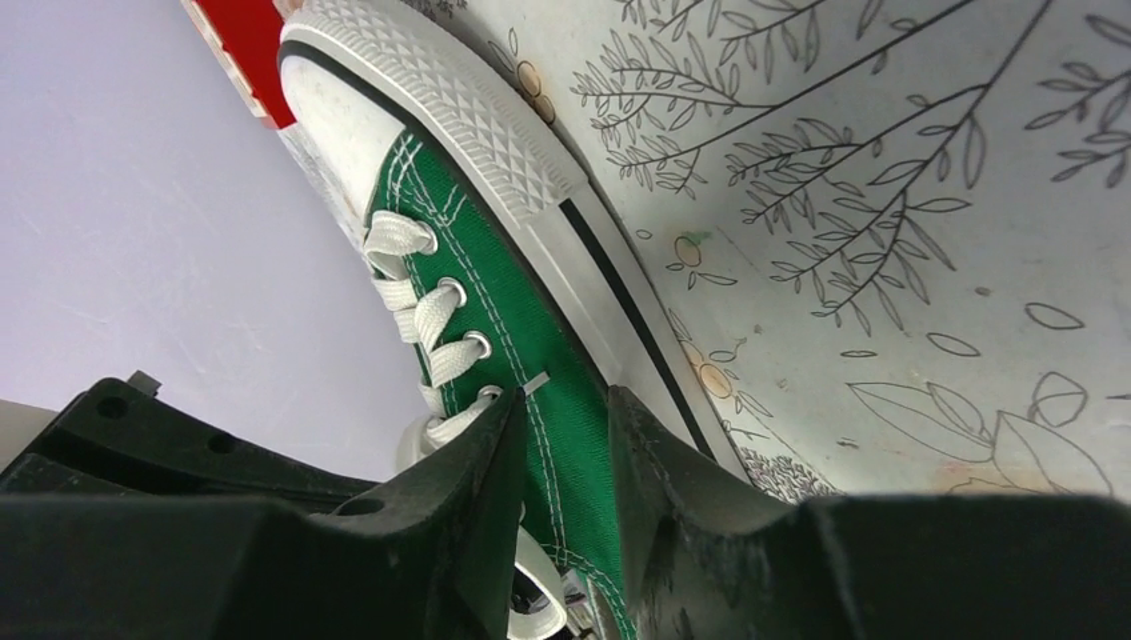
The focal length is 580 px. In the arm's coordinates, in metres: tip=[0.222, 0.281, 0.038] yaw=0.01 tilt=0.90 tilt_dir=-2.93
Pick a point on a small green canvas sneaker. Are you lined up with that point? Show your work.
Small green canvas sneaker: at (476, 223)
Where the gripper would land, going straight down: (583, 385)
Error right in the picture ≈ -0.042 m
Error up in the picture ≈ 0.027 m
Picture right, in the arm's axes = (cos(yaw), sin(yaw)) = (cos(0.01), sin(0.01)) = (1.000, 0.010)
Picture up, in the arm's axes = (-sin(yaw), cos(yaw)) = (-0.010, 1.000)
Move = error right × picture right + error up × picture up = -0.042 × (1.000, 0.010) + 0.027 × (-0.010, 1.000) = (-0.042, 0.027) m
Goal = tip + move = (0.222, 0.281) + (-0.042, 0.027) = (0.180, 0.308) m
Length of the move = √((-0.042)² + 0.027²) = 0.050 m
Lined up (within 0.02 m)? 0.050 ≥ 0.02, so no
